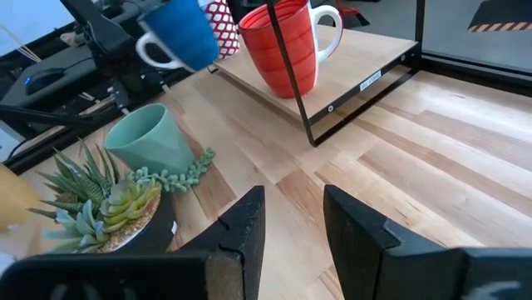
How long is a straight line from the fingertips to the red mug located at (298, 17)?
9.5 inches

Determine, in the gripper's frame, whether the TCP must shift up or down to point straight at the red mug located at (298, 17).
up

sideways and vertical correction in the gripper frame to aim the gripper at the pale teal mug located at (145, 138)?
left: 6.3 inches; down: 1.7 inches

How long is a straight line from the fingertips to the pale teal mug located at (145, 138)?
10.3 inches

